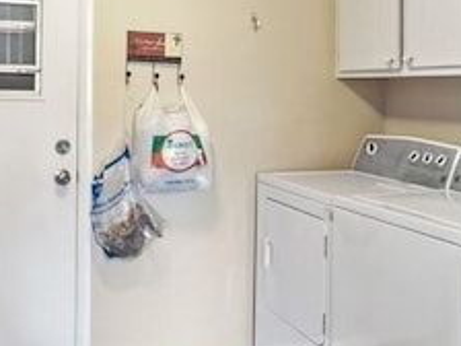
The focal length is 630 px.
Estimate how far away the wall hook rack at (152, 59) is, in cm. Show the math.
Endpoints: (125, 57), (184, 57)
Real size ≈ 25.8 cm
Size in the image = 184 - 125 = 59 px
Depth = focal length · real size / size in the image = 630 · 25.8 / 59 = 275.5 cm
